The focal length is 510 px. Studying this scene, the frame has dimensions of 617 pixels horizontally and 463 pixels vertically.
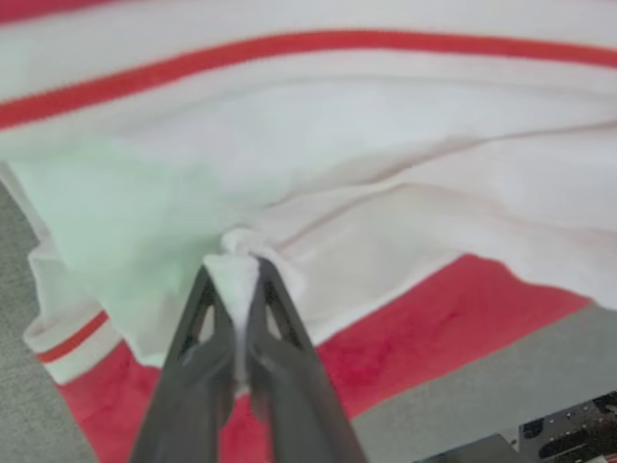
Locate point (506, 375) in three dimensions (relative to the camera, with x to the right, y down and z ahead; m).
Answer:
(0.073, 0.053, 0.206)

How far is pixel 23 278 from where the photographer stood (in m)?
0.129

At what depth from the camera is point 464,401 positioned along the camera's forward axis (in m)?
0.208

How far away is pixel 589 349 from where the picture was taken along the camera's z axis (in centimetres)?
21.0

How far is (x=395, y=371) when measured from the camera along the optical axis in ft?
0.540

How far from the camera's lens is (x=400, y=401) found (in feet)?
0.651

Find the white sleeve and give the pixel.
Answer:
[412, 168]

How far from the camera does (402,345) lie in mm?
161

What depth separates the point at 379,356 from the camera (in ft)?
0.526

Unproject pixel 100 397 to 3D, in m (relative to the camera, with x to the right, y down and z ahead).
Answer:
(-0.056, 0.044, 0.135)

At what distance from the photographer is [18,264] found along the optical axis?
0.415 ft
